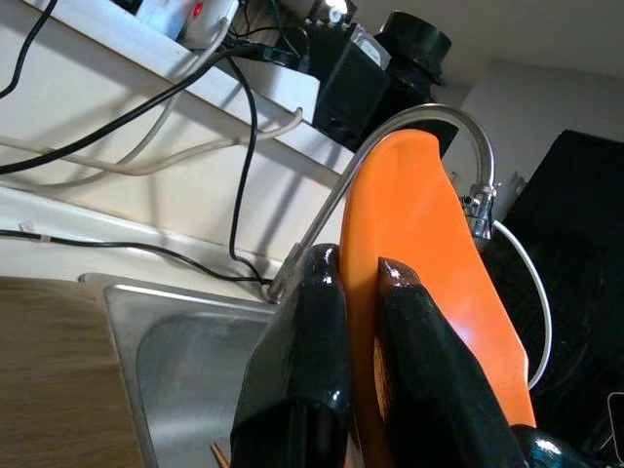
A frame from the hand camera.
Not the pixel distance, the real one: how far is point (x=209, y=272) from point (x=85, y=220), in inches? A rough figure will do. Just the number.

6

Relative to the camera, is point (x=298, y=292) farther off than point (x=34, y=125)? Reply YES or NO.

NO

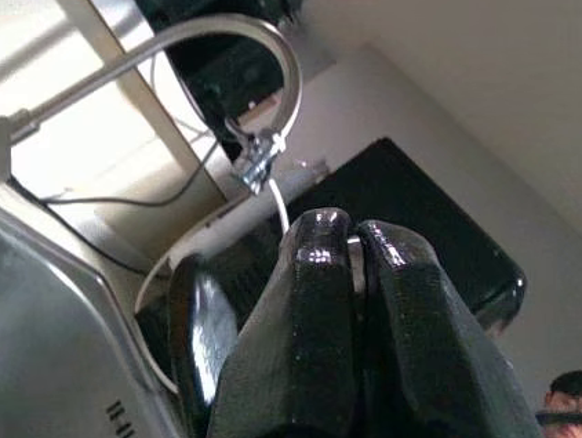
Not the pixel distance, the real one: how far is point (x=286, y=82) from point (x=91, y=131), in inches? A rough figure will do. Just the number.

12

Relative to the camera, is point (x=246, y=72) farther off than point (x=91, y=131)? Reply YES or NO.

YES

